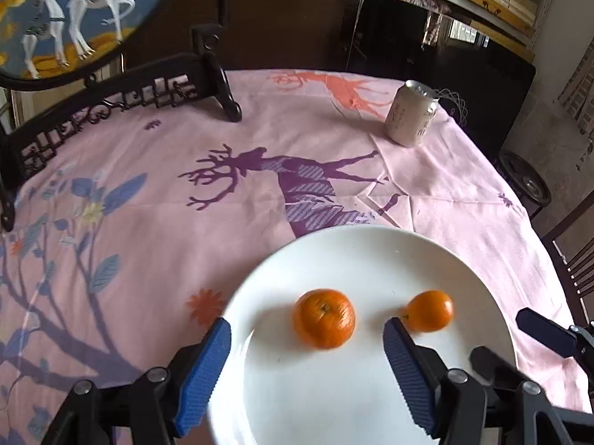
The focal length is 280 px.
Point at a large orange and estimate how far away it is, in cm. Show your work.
Pixel: (324, 316)
Opposite edges: (292, 318), (355, 318)
Apparent size = 355 − 292 = 63 px
Real size ≈ 4.3 cm
Distance from the camera = focal length × real size / apparent size = 280 × 4.3 / 63 = 19.1 cm
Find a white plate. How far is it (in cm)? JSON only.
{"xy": [317, 435], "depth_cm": 16.5}
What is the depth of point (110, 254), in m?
0.214
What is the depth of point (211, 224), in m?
0.243
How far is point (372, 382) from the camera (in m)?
0.191
